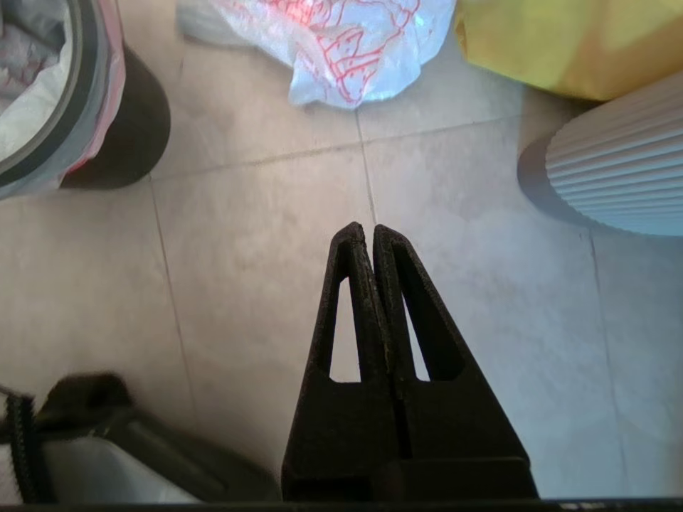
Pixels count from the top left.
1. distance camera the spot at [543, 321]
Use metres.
~0.660 metres.
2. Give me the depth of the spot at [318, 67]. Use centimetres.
~53.9 centimetres.
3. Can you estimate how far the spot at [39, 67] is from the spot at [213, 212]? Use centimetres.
~26.0 centimetres.
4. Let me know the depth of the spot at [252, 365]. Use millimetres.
~652 millimetres.
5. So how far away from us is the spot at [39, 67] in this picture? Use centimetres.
~50.6 centimetres.
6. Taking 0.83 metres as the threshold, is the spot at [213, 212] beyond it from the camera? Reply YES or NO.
NO.
